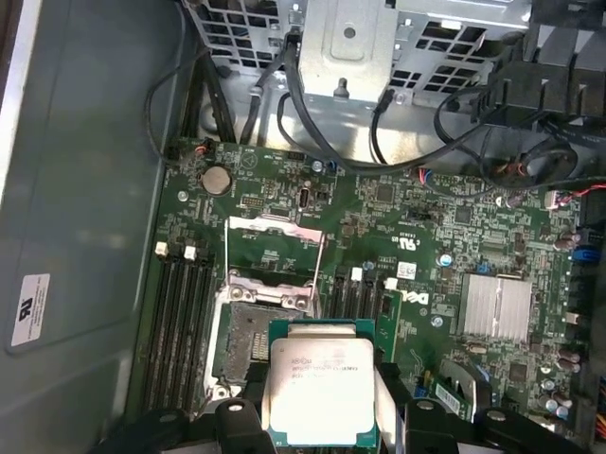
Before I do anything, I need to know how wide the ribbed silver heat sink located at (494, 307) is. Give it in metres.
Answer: about 0.046 m
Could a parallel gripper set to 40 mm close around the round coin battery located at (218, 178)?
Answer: yes
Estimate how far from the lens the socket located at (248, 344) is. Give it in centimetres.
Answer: about 26.5 cm
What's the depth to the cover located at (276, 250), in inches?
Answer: about 10.7 in
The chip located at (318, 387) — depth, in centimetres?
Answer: about 15.3 cm
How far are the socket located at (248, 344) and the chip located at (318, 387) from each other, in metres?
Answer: about 0.122 m
